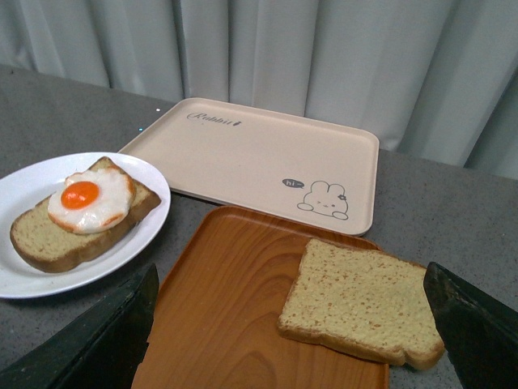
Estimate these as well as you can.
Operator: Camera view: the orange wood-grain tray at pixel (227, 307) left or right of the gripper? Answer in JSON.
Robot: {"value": "left"}
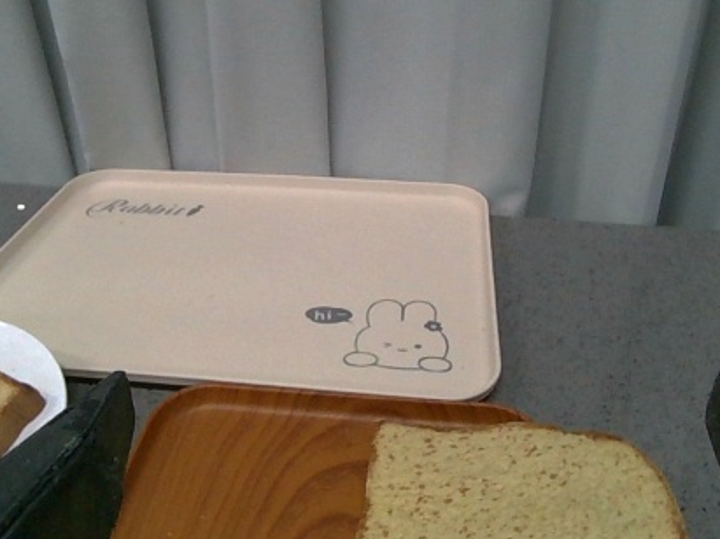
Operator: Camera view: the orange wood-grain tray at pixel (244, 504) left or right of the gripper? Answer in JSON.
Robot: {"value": "left"}
